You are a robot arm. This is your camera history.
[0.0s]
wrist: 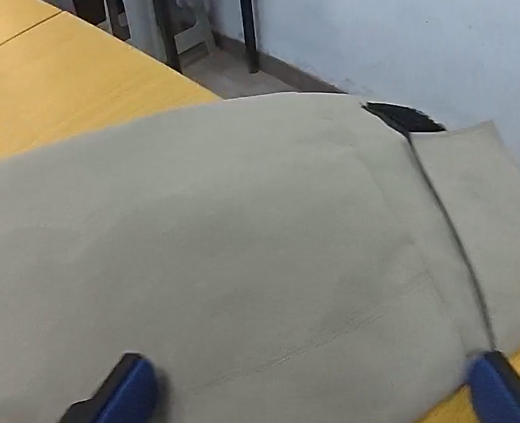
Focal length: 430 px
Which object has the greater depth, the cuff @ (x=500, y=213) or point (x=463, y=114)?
Point (x=463, y=114).
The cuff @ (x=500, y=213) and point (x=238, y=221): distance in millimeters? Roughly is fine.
Best guess: 106 mm.
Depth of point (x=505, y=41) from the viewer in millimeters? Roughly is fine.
Close to 787 mm.
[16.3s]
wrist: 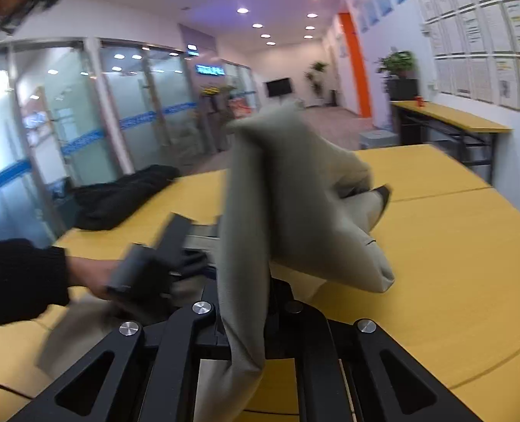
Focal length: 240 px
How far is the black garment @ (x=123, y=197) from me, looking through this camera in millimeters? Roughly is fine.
It's 618 mm away.
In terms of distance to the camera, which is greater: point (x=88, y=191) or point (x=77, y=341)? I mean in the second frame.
Point (x=88, y=191) is further away.
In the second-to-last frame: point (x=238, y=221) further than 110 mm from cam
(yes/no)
Yes
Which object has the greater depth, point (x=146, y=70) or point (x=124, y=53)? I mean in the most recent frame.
It's point (x=146, y=70).
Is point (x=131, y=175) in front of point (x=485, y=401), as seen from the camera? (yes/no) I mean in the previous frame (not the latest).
No
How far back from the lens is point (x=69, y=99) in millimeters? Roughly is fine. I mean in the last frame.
It's 1855 mm away.
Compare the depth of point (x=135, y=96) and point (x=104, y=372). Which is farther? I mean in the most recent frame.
Point (x=135, y=96) is the farther one.
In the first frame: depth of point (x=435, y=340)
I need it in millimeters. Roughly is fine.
It's 135 mm away.
